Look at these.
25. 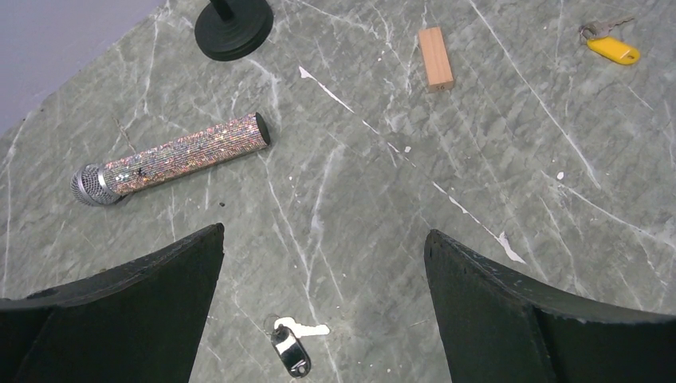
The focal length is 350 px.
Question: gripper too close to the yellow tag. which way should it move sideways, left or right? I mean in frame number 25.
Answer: left

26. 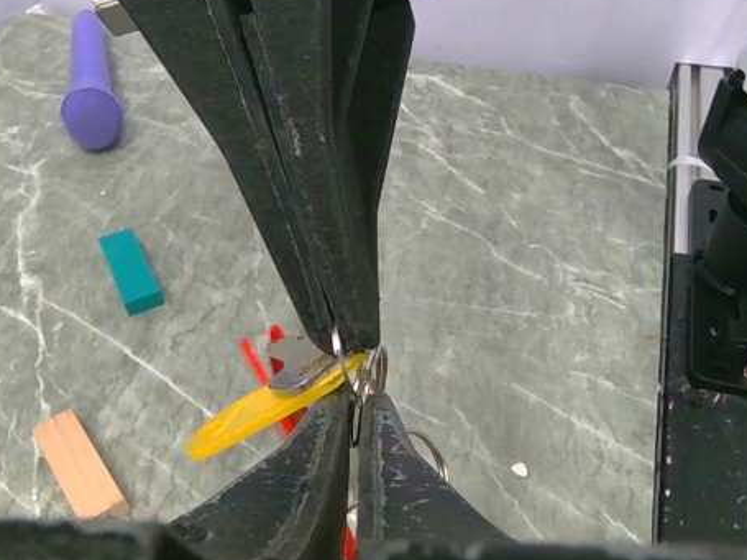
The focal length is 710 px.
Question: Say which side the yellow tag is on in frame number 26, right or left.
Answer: left

